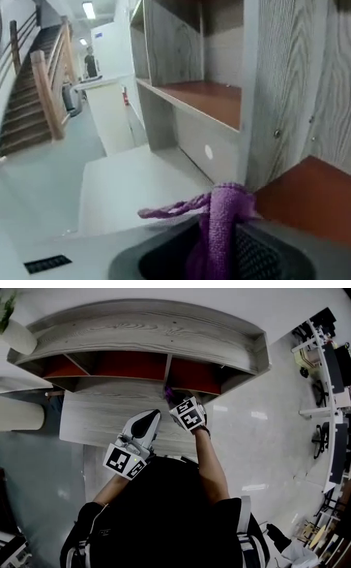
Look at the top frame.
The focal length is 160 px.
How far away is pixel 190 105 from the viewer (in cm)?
18.1

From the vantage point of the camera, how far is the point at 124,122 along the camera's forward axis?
1.35 metres

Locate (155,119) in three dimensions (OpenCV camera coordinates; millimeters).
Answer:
(-88, -91, 702)

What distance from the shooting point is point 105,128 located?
51.40 inches

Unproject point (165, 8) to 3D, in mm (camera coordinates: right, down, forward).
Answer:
(-37, -280, 283)

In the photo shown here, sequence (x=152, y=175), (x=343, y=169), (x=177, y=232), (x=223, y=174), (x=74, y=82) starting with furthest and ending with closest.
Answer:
(x=74, y=82), (x=152, y=175), (x=223, y=174), (x=343, y=169), (x=177, y=232)

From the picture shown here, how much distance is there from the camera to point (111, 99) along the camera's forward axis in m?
1.23

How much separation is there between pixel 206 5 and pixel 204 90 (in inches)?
8.87

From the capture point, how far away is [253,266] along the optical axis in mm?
65

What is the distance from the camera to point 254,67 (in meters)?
0.08

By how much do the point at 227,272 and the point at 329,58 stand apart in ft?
0.71

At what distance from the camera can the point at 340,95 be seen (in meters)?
0.11

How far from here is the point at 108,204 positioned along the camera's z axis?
52.0 centimetres

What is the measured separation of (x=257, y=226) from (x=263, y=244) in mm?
20

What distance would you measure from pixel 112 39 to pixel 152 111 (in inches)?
136.22

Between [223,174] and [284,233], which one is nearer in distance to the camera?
[284,233]

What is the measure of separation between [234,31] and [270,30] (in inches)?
8.93

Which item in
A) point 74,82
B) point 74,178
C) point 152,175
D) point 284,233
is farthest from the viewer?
point 74,82

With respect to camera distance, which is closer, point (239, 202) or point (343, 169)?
point (239, 202)

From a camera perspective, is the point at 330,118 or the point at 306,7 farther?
the point at 330,118

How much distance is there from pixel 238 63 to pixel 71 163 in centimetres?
189.0

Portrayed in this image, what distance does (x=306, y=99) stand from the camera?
0.11 meters

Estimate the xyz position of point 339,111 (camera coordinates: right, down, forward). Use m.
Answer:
(0.183, -0.034, 0.114)
